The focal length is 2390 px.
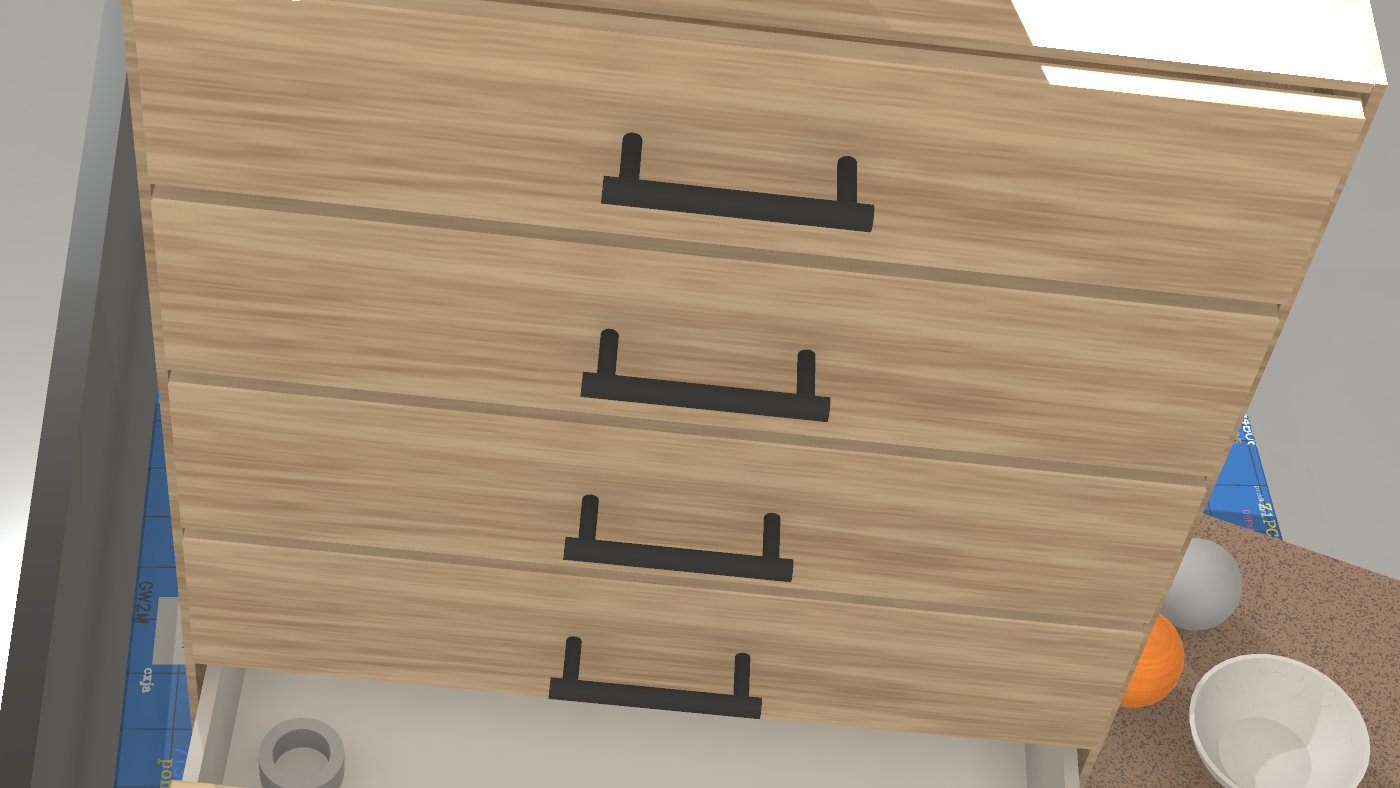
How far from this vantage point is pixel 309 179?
97.8 cm

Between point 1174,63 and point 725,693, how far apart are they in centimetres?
46.0

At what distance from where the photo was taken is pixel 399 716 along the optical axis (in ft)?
4.506

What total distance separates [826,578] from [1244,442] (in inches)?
20.67

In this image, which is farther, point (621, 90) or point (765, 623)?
point (765, 623)

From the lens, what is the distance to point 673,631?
47.48 inches

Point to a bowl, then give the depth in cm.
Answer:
(1277, 726), 143.9 cm

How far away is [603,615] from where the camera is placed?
1.198m

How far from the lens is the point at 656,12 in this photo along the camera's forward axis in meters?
0.919

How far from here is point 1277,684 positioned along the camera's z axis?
4.729 ft

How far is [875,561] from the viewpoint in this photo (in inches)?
45.47

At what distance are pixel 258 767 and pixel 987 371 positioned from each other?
524 mm

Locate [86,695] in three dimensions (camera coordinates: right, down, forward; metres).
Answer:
(-0.355, 0.174, 1.382)

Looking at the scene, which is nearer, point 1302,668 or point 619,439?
point 619,439

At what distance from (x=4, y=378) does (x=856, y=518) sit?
1.438 meters

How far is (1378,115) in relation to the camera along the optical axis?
2833 mm

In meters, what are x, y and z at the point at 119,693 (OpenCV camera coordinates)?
(-0.375, 0.194, 1.546)
